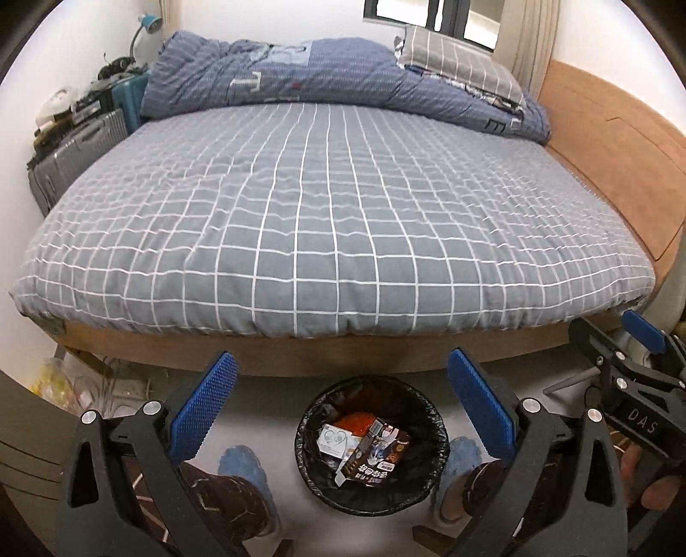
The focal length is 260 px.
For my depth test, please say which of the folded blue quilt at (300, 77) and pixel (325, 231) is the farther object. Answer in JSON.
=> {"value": "folded blue quilt at (300, 77)"}
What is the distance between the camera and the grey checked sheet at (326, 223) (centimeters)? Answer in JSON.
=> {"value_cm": 34.8}
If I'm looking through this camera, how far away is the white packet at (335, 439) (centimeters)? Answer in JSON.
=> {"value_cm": 53.5}
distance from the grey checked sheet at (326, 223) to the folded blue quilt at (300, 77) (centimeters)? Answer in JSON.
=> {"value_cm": 72.0}
